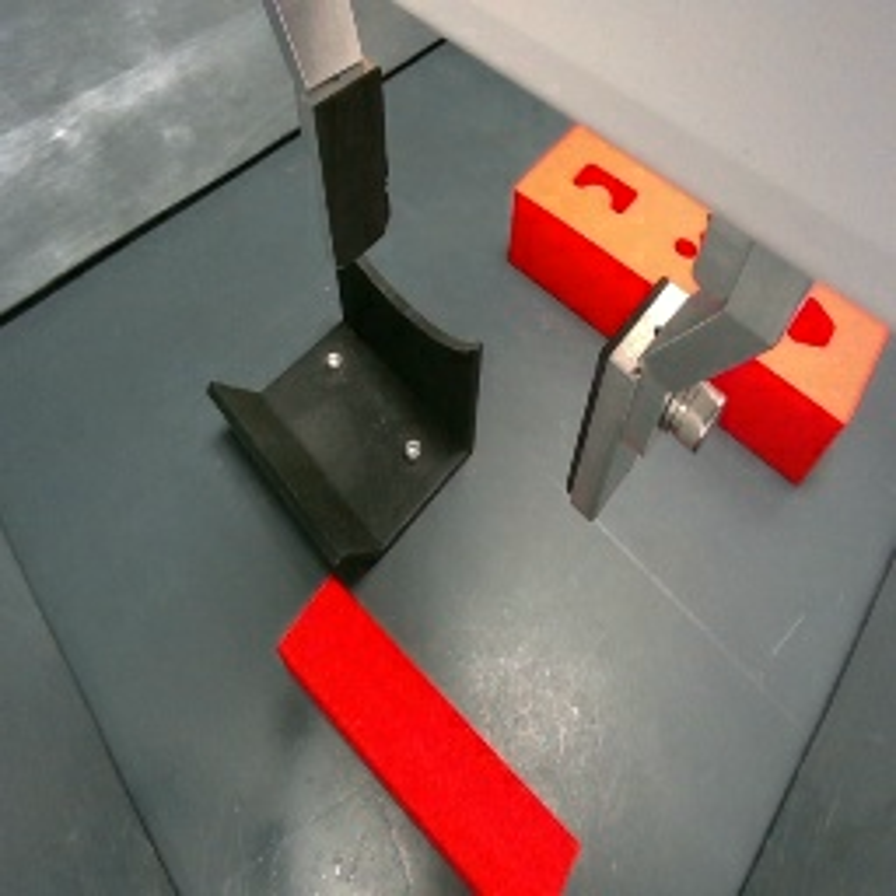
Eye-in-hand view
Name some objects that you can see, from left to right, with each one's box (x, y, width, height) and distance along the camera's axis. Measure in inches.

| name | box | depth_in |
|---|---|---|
| black plastic bracket | [210, 262, 273, 316] | 13.4 |
| red rectangular block | [280, 578, 298, 318] | 9.1 |
| orange block with holes | [508, 126, 381, 357] | 14.4 |

